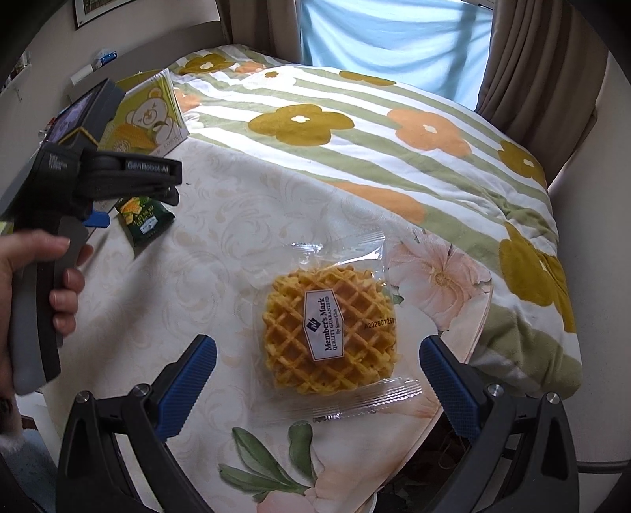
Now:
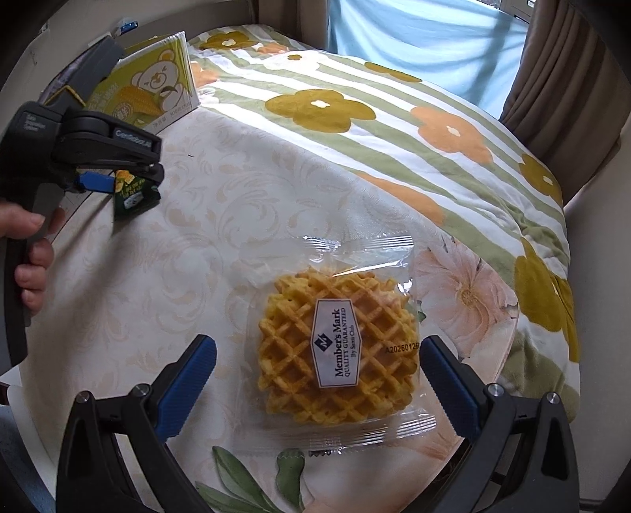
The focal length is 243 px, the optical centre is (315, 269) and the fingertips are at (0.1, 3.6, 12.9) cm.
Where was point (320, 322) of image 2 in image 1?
[309, 309]
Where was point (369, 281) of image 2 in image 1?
[348, 273]
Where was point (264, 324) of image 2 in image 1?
[266, 316]
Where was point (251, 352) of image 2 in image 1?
[259, 341]
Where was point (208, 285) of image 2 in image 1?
[218, 292]
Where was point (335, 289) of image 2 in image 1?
[319, 282]
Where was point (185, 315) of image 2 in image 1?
[200, 319]
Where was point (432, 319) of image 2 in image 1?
[409, 300]
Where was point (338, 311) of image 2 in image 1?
[323, 299]
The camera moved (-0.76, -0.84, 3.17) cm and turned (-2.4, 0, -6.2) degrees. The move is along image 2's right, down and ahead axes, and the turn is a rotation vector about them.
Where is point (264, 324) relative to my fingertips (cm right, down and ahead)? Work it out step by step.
Match in image 1: (266, 316)
Lens distortion: small
Corrected for the turn = (266, 316) rotated by (2.4, 0, 6.2) degrees = (262, 300)
Parallax in y = 300 - 324 = -24 px
Pixels from centre = 300 - 269 = 31 px
Depth = (focal length · move down - pixels from centre · move ahead) / parallax = (243 · (-0.84) - 31 · 3.17) / (-24) = (-204.12 - 98.27) / (-24) = -302.39 / (-24) = 12.6 cm
Right of the camera ≈ -2.8 cm
Down from the camera ≈ 2.9 cm
Offset = (right, down, depth) - fingertips = (-2.8, 2.9, 12.6) - (0.1, 3.6, 12.9) = (-2.9, -0.7, -0.3) cm
Would the fingertips close on that exact spot? maybe
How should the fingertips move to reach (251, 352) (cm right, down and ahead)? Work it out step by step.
Match in image 1: (259, 341)
Lens distortion: too large to triangulate
Depth ≈ 13.0 cm
Right of the camera ≈ -3.7 cm
Down from the camera ≈ 4.7 cm
Offset = (right, down, depth) - fingertips = (-3.7, 4.7, 13.0) - (0.1, 3.6, 12.9) = (-3.8, 1.1, 0.1) cm
Would the fingertips close on that exact spot? maybe
